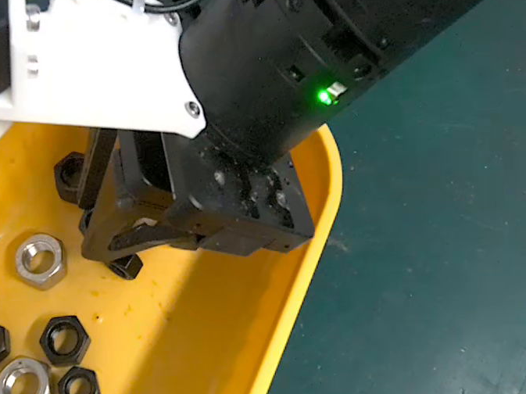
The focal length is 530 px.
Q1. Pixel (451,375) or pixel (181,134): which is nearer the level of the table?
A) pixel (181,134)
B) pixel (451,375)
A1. B) pixel (451,375)

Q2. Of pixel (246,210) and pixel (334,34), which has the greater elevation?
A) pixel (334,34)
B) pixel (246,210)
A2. A) pixel (334,34)

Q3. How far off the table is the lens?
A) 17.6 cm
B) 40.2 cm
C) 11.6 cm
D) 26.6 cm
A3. D) 26.6 cm

